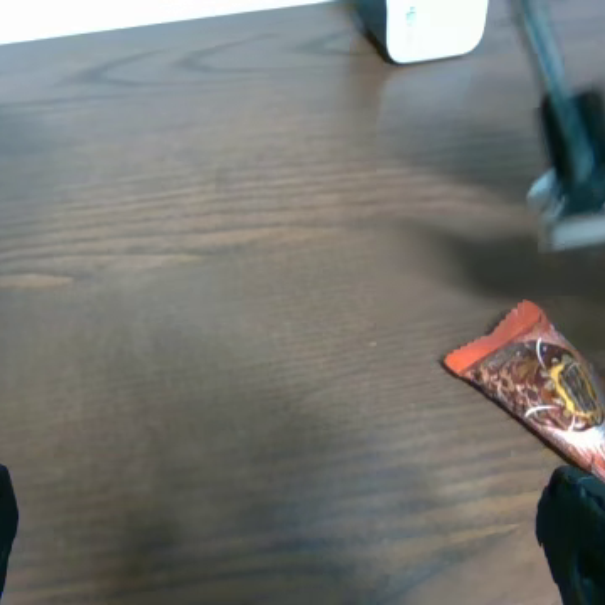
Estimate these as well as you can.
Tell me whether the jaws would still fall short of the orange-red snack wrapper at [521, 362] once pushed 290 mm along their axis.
no
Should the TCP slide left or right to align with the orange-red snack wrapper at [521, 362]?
right
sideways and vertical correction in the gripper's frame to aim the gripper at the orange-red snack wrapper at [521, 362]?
right: 115 mm; down: 62 mm
